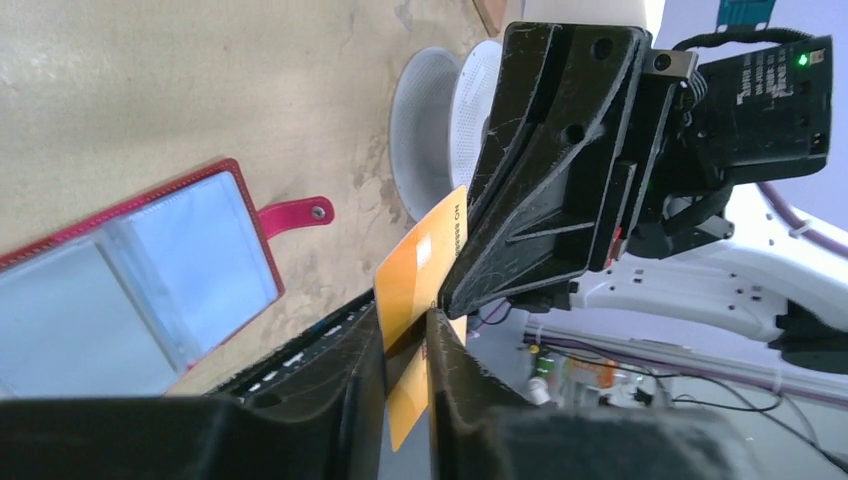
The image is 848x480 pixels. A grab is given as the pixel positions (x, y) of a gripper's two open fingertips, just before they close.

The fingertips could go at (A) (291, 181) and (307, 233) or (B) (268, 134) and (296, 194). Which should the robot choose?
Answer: A

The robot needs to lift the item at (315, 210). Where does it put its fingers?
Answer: [[261, 234], [324, 193]]

